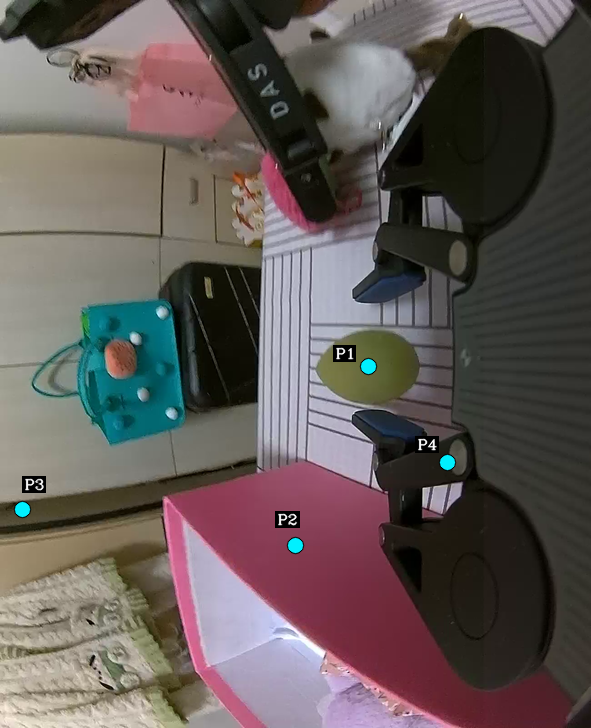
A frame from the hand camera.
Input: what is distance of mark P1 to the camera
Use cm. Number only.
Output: 14.9
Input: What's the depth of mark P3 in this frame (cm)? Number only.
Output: 72.3
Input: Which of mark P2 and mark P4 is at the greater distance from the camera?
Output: mark P2
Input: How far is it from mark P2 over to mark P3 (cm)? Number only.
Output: 104.3
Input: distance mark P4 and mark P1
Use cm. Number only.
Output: 9.1
